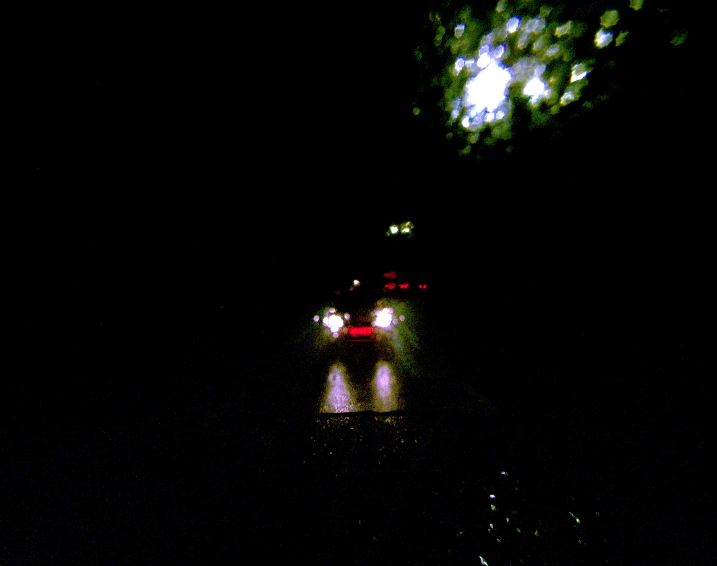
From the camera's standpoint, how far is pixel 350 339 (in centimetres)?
582

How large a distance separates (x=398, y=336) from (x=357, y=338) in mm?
2460

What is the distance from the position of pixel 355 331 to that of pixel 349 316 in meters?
0.58

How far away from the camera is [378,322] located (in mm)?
6187

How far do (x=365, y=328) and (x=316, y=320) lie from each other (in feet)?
22.1

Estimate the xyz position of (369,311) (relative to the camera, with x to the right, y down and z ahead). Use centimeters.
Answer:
(23, 61, 595)

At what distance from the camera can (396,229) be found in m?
40.6

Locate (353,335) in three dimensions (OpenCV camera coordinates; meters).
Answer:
(-0.14, 1.16, 5.87)

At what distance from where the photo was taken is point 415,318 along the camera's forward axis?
11.5 meters

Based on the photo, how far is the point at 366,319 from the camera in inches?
238

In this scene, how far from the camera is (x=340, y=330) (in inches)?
241

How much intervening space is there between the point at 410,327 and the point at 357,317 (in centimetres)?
387

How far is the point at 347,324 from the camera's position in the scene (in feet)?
19.8

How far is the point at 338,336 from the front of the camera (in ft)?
19.4

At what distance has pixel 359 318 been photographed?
593 centimetres

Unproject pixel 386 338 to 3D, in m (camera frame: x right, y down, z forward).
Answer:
(0.64, 1.27, 6.06)
